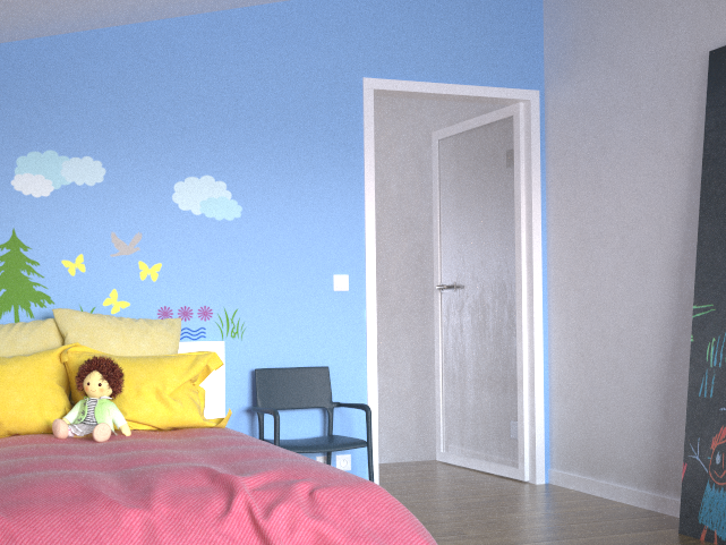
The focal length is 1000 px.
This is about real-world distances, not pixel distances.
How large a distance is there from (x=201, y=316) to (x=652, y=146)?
225 centimetres

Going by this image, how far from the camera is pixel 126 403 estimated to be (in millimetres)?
3880

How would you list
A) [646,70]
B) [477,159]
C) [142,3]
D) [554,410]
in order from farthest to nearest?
[477,159] → [554,410] → [646,70] → [142,3]

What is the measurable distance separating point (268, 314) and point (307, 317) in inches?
7.9

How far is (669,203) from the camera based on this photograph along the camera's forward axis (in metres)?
4.62

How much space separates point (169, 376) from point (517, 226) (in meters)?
2.36

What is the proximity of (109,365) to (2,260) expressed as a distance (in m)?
1.01

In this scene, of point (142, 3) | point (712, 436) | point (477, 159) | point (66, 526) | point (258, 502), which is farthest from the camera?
point (477, 159)

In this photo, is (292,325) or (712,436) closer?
(712,436)

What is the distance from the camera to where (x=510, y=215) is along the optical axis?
5652mm

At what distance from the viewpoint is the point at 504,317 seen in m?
5.69

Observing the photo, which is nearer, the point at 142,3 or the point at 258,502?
the point at 258,502

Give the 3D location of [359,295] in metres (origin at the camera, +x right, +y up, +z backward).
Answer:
(-0.02, -0.12, -5.08)

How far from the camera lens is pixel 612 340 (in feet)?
16.4

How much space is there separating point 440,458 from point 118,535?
13.0 feet

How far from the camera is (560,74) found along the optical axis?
17.8ft

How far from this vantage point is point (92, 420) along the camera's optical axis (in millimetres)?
3744

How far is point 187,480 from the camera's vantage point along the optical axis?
109 inches

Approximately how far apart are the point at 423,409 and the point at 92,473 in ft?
13.8

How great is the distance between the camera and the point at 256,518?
2.61 metres

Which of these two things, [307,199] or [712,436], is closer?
[712,436]

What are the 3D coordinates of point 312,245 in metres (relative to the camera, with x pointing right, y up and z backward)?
(-0.25, 0.13, -5.00)

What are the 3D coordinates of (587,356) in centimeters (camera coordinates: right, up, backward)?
(114, -43, -517)
